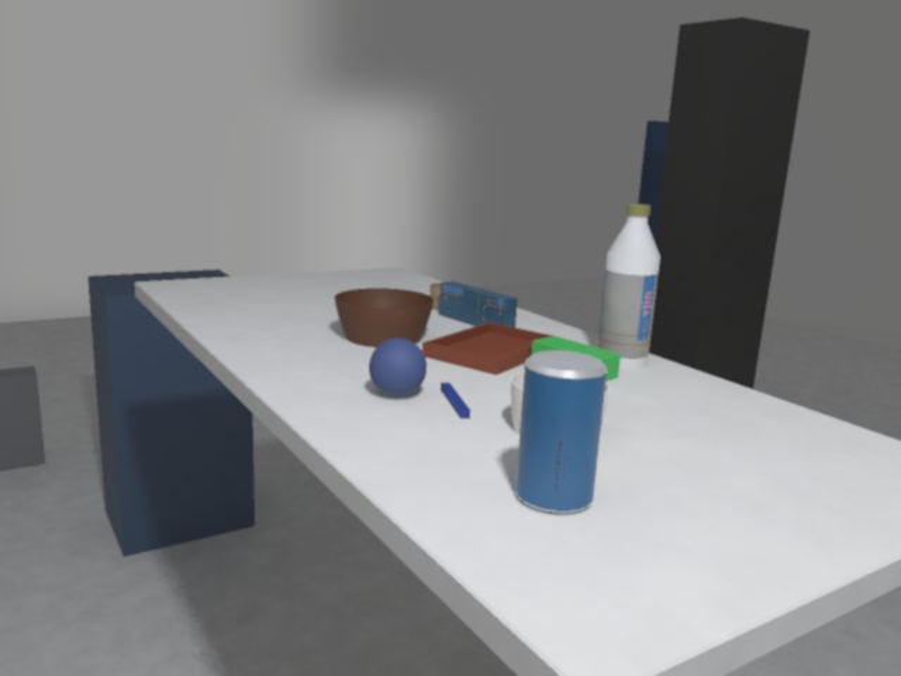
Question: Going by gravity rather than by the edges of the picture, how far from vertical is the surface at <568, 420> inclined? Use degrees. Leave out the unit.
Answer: 0

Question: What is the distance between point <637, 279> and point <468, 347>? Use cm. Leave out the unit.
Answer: 24.8

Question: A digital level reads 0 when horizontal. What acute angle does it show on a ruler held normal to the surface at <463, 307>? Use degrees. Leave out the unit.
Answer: 0

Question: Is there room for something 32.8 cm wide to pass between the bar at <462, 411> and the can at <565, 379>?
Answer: no

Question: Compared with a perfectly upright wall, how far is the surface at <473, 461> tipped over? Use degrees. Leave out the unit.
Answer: 90

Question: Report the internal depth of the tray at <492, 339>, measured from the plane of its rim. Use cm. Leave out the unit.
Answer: 1.3

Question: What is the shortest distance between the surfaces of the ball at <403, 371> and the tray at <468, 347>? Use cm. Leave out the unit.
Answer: 11.2

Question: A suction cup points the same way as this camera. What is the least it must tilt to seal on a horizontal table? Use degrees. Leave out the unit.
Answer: 75

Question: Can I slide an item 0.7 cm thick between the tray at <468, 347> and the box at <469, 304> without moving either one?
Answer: yes

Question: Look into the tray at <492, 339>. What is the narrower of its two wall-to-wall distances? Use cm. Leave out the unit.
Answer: 10.7

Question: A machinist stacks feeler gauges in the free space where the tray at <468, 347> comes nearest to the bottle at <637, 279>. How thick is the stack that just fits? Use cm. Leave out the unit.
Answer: 6.0

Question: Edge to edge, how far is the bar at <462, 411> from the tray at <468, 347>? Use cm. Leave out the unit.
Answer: 8.9

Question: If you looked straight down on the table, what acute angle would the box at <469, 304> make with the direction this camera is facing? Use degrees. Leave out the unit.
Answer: 42

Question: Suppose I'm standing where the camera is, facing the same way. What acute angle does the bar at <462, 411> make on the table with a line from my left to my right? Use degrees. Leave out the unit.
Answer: 76

